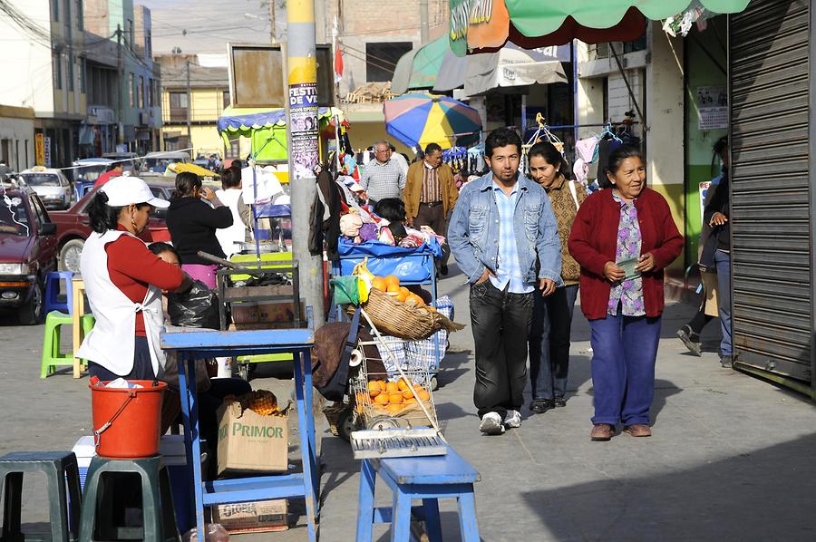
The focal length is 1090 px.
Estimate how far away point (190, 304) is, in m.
6.367
